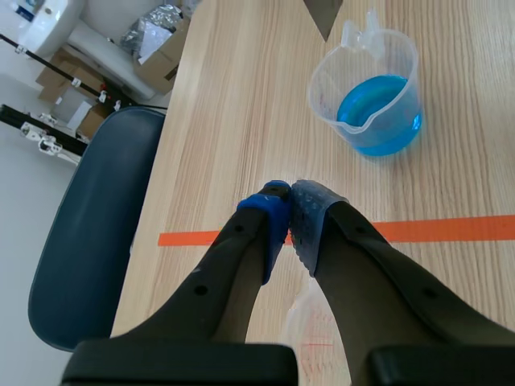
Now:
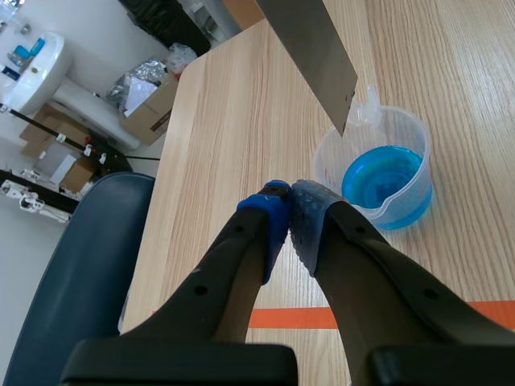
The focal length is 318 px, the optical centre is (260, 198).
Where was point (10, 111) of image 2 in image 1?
[25, 52]
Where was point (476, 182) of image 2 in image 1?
[466, 111]
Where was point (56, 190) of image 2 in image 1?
[73, 135]
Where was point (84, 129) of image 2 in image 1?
[99, 76]
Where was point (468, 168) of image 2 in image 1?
[461, 99]
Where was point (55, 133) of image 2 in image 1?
[71, 78]
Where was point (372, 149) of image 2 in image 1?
[370, 78]
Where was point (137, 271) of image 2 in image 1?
[147, 199]
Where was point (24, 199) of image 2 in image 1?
[43, 142]
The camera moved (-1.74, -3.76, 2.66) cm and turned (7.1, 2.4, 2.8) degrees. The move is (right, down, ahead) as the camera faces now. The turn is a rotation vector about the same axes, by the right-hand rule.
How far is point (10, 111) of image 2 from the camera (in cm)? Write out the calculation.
In image 1: (25, 52)
Lens distortion: small
With the camera's turn undone = (25, 52) rotated by (-7.1, -2.4, -2.8) degrees = (9, 105)
Shift in y = 105 - 111 = -6 px, too small to triangulate
Estimated depth ~ 143.8 cm
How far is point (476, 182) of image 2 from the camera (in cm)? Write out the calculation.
In image 1: (466, 111)
Lens distortion: small
With the camera's turn undone = (466, 111) rotated by (-7.1, -2.4, -2.8) degrees = (439, 145)
Shift in x = 439 - 476 = -37 px
Pixels from centre = 439 - 260 = 179 px
Depth = (focal length * move right - pixels from centre * move ahead) / shift = (318 * (-1.74) - 179 * 2.66) / (-37) = (-553.32 - 476.14) / (-37) = -1029.46 / (-37) = 27.8 cm
